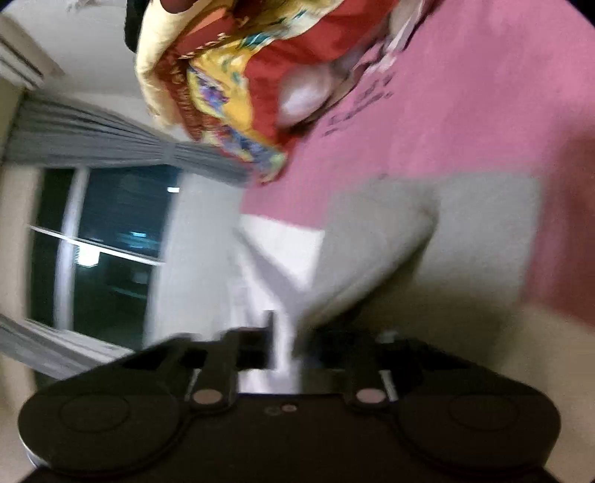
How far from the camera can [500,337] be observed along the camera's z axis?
8.2cm

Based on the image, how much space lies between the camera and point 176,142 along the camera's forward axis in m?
1.69

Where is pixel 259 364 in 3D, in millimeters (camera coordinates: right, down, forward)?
(-12, 42, 96)

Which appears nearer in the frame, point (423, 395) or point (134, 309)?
point (423, 395)

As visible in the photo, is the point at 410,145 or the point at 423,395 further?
the point at 410,145

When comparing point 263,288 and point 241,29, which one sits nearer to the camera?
point 241,29

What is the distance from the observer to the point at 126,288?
1.82 m

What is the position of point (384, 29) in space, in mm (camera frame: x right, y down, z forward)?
(103, -249, 217)

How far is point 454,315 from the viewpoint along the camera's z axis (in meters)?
0.11

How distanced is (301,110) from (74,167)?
2.03 meters

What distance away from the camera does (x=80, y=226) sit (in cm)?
165.8

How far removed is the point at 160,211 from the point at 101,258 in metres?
0.61

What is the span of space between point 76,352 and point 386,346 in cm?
249.6

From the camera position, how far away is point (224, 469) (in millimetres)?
35

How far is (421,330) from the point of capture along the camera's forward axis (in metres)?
0.12

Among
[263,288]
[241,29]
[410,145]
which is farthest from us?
[263,288]

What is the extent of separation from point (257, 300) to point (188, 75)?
421mm

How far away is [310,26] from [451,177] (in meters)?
0.26

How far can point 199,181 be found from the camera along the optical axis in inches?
72.28

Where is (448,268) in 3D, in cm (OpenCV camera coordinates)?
(7.7, 0.7, 11.9)

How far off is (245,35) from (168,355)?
361mm

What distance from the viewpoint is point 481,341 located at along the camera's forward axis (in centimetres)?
9.1

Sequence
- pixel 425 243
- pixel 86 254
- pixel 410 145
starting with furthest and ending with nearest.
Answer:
pixel 86 254 → pixel 410 145 → pixel 425 243
